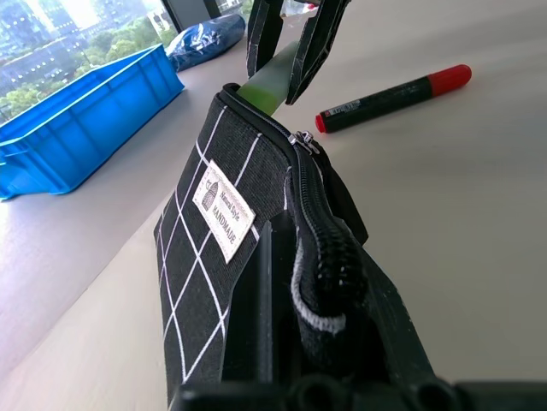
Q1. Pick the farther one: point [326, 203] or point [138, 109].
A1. point [138, 109]

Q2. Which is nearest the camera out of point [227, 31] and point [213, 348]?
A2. point [213, 348]

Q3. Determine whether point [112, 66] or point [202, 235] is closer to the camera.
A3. point [202, 235]

